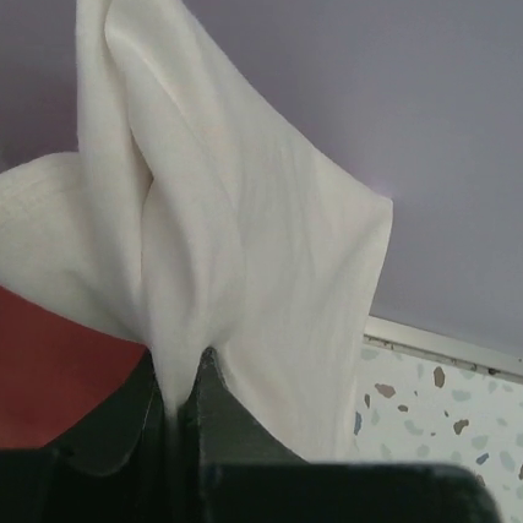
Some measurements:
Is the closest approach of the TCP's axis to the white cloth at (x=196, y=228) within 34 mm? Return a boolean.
False

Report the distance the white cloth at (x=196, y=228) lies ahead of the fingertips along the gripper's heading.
Around 0.7 cm to go.

